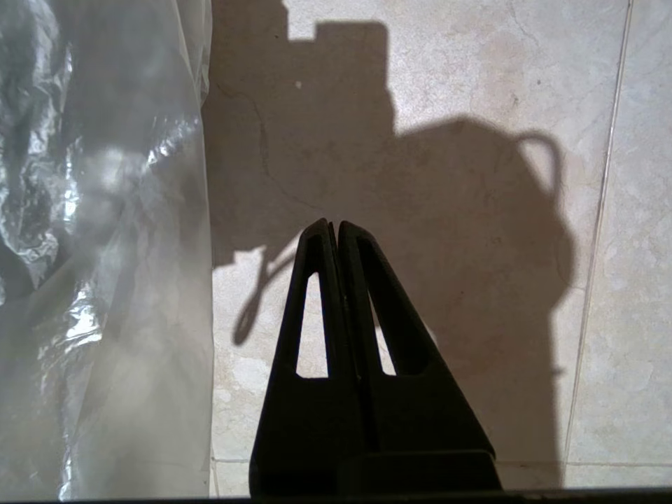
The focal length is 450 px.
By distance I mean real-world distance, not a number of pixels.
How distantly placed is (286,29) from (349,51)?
0.044 metres

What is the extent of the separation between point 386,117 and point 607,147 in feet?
0.490

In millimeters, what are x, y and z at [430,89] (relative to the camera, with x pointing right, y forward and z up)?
(62, 306, 107)

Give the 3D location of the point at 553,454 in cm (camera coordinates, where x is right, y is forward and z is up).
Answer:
(18.1, 39.0, -17.0)

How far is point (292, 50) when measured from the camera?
0.981ft

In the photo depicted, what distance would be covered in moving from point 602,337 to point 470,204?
149mm

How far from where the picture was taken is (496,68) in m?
0.302

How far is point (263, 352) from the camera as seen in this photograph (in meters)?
0.361

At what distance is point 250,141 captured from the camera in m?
0.316

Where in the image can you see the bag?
(65, 281)

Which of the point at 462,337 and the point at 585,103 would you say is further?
the point at 462,337

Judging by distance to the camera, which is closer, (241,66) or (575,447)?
(241,66)

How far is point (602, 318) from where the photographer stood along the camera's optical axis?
0.354 m

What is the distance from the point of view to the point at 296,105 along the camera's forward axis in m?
0.309

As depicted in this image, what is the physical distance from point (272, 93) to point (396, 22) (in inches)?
3.61

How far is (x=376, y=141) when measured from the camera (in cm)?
31.6

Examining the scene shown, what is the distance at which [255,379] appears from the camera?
369 mm

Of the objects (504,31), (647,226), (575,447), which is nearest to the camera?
(504,31)
